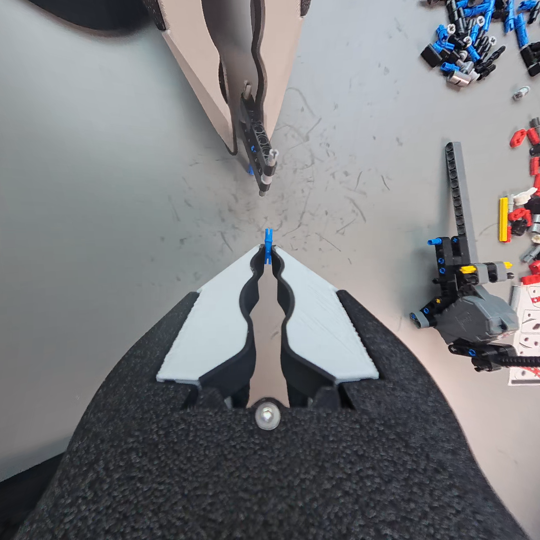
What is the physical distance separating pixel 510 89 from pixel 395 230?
0.17 meters

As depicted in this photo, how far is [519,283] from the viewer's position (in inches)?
8.70

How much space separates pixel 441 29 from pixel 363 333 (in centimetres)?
26.1

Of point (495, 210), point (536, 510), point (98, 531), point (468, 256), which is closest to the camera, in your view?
point (98, 531)

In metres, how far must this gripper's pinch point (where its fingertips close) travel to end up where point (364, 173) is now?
0.11

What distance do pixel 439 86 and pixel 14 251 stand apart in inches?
13.73

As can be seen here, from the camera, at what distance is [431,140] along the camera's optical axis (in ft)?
0.64

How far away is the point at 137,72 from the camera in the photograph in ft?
0.51

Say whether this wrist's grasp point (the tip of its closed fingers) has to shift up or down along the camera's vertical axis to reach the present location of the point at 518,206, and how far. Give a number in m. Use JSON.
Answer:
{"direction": "up", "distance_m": 0.046}

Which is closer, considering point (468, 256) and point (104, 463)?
point (104, 463)

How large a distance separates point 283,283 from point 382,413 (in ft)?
0.19

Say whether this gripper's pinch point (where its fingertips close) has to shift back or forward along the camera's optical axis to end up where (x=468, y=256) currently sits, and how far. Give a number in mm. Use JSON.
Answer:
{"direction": "forward", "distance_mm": 33}

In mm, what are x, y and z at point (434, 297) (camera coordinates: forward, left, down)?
(188, -136, 22)

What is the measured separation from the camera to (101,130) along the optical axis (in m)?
0.16

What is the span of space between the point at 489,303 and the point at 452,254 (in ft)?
0.16

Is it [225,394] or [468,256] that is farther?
[468,256]

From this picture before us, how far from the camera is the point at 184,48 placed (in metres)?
0.11

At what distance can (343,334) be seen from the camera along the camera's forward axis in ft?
0.25

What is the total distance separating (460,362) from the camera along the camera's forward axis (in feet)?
0.71

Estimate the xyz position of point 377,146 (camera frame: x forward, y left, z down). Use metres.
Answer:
(0.188, -0.089, -0.102)

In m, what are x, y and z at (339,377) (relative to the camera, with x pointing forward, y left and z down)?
(0.064, -0.019, 0.030)

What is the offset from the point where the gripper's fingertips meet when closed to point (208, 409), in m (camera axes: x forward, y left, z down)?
(-0.100, 0.014, 0.047)

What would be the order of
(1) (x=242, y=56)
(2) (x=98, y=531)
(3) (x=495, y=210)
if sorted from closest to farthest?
(2) (x=98, y=531) → (1) (x=242, y=56) → (3) (x=495, y=210)

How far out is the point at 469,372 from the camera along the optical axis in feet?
0.72

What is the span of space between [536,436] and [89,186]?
1.563ft

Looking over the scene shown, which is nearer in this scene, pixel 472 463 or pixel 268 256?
pixel 472 463

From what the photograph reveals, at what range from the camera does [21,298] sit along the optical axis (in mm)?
156
